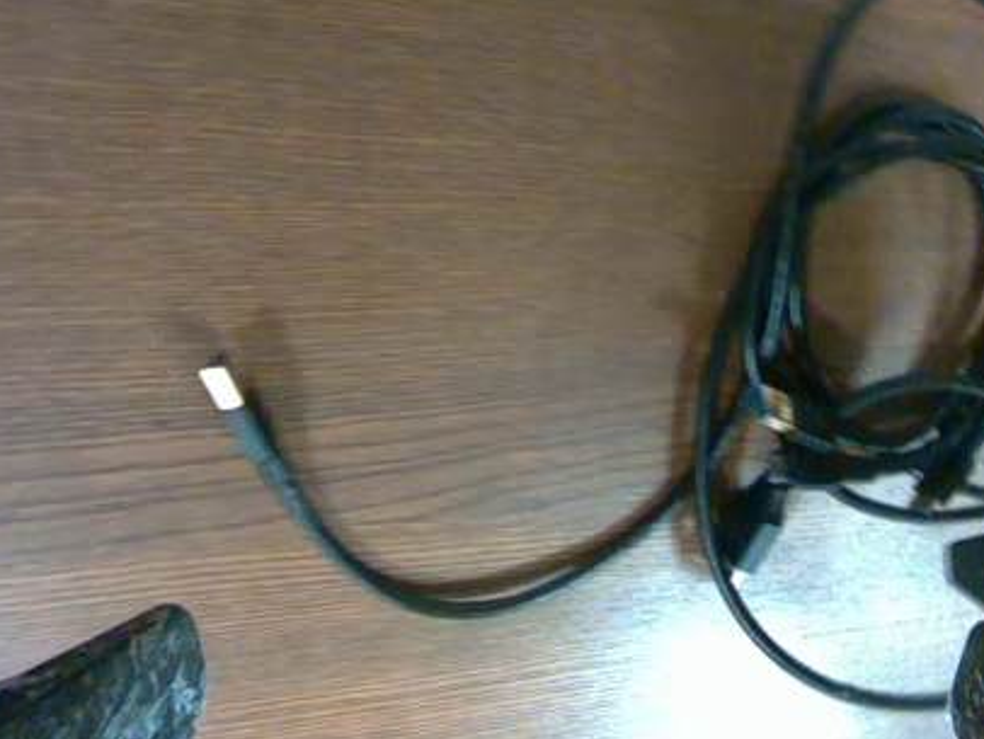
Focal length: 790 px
Along its longest axis, the plug at x=752, y=510 measures 0.036 m.
The width across the plug at x=752, y=510 works out to 0.021 m.
The z-distance from the camera to the plug at x=752, y=510 is 0.282 m.
